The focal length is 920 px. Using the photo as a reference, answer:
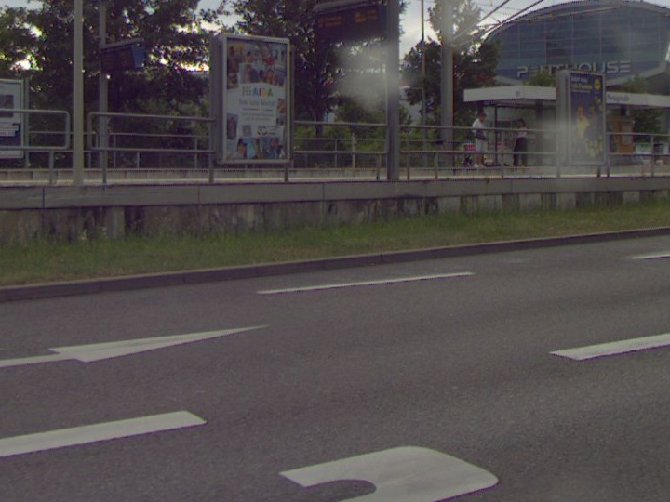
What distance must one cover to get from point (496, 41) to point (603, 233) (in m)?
42.8

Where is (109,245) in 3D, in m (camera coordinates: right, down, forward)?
(-2.62, -0.05, 10.45)

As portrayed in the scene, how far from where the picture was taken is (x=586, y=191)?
19.7 m

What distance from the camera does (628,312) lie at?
864cm

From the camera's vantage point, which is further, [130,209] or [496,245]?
[496,245]

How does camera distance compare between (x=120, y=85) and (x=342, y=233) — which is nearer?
(x=342, y=233)

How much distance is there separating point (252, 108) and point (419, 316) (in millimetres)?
6418

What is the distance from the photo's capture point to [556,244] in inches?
536

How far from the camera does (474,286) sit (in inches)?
382

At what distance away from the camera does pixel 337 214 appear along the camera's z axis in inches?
578

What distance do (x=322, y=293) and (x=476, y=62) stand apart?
151 ft

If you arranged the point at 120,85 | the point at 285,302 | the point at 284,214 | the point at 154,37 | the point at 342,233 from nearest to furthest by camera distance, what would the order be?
the point at 285,302
the point at 342,233
the point at 284,214
the point at 154,37
the point at 120,85

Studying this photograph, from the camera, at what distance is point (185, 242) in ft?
36.4

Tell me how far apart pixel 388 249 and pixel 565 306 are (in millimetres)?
3511

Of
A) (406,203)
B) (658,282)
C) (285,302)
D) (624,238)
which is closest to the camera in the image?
(285,302)

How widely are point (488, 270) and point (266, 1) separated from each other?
117 ft

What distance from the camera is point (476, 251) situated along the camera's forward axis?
12.7 metres

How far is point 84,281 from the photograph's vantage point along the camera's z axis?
8854 millimetres

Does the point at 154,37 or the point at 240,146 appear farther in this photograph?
the point at 154,37

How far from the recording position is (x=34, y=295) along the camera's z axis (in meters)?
8.41

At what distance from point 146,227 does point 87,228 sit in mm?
889

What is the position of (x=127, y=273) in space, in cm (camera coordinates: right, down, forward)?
(-211, 23, 922)

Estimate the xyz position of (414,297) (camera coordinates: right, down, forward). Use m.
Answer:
(0.73, 0.40, 9.07)
